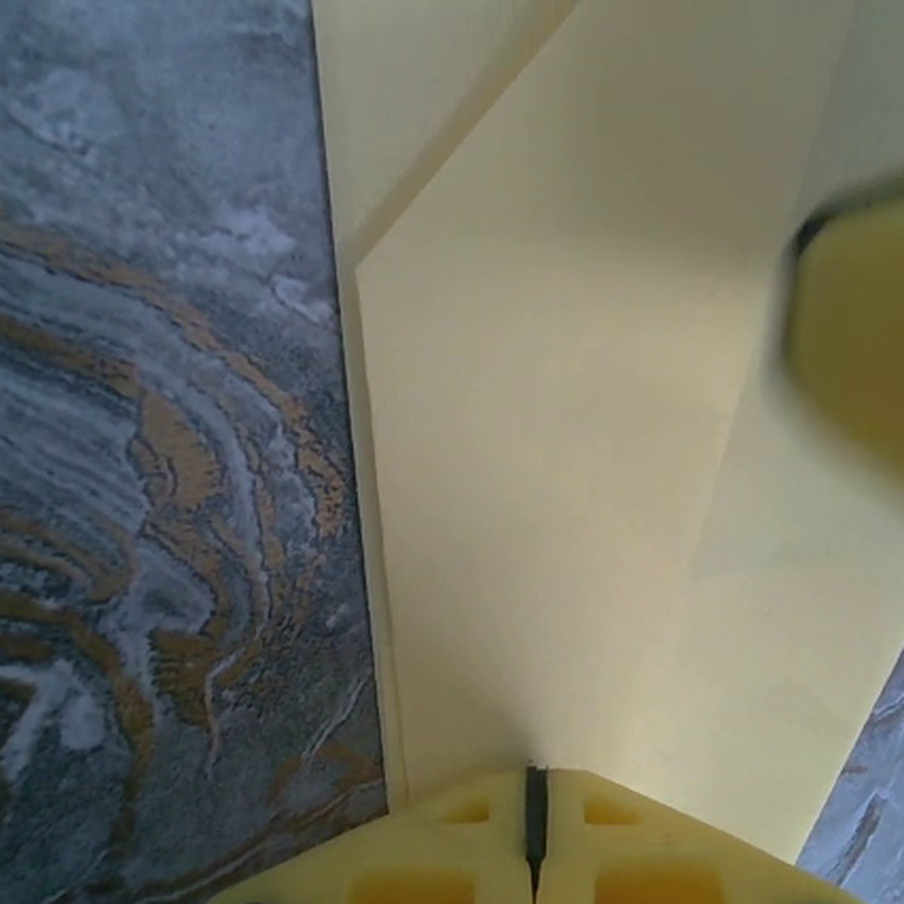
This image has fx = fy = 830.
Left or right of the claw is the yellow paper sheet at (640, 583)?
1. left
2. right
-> 2
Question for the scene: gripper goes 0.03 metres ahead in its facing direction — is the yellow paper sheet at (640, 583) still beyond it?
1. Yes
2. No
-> 2
